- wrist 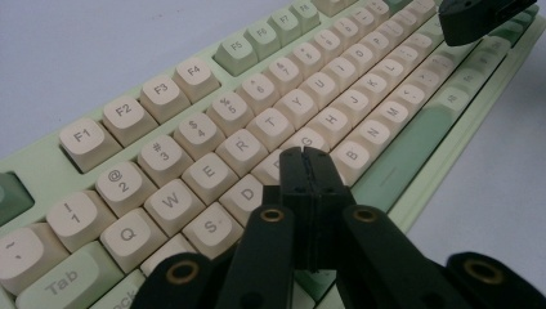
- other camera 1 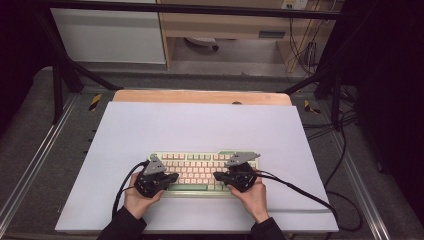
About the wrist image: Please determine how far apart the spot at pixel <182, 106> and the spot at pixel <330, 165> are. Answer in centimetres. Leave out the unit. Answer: 8.3
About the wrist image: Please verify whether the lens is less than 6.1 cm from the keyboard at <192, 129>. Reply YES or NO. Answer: NO
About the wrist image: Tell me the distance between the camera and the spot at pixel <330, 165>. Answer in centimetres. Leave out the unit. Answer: 8.8
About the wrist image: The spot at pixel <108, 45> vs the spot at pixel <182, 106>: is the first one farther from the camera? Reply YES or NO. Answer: YES
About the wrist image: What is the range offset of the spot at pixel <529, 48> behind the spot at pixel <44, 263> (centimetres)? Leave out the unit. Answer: 10.5
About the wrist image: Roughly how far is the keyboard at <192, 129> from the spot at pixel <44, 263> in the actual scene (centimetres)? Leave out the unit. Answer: 7.1
